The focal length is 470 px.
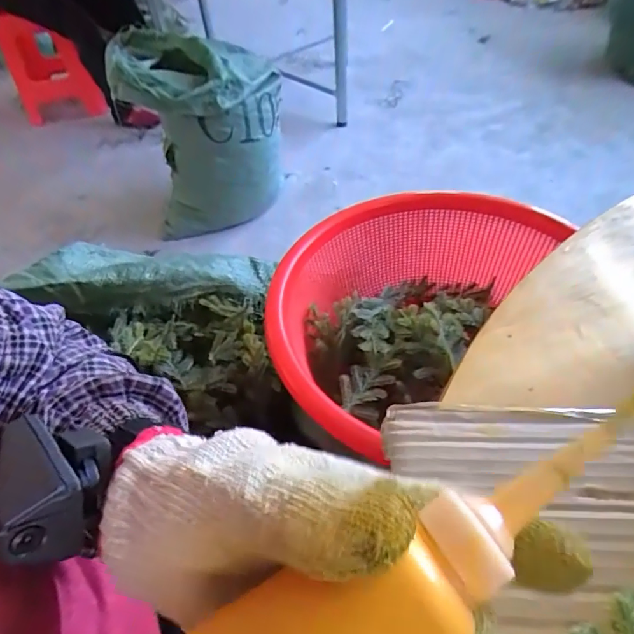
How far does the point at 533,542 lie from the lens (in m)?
0.15

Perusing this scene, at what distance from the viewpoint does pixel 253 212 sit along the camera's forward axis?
153.3 centimetres

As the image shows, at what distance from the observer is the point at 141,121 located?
78.26 inches

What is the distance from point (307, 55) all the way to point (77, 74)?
1.06m

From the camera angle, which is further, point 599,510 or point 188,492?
point 599,510

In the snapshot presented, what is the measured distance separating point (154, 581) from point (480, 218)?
0.62 metres

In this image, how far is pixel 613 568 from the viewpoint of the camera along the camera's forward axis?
8.81 inches

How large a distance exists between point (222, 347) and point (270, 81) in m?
0.87

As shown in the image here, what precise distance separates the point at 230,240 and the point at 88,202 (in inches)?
29.57

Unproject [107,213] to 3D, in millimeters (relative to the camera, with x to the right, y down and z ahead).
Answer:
(-805, -398, 1799)

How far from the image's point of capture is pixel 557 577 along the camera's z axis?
153 mm

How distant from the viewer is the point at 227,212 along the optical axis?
59.42 inches

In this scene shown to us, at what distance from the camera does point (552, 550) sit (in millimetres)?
152

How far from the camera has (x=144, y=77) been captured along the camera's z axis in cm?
118.7

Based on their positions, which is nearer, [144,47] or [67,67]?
[144,47]

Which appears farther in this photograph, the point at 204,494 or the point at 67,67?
the point at 67,67

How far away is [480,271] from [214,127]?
89.6cm

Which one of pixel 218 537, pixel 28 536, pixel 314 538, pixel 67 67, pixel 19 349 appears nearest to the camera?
pixel 314 538

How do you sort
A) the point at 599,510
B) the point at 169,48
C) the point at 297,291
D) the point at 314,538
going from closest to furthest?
the point at 314,538, the point at 599,510, the point at 297,291, the point at 169,48

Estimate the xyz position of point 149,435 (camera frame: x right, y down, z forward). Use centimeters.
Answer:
(-7.5, 5.4, 21.1)

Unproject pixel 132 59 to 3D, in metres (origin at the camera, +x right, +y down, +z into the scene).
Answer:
(-0.501, -0.698, 1.267)

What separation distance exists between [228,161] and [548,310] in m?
1.20

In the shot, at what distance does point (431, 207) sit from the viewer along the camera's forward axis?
66.4cm
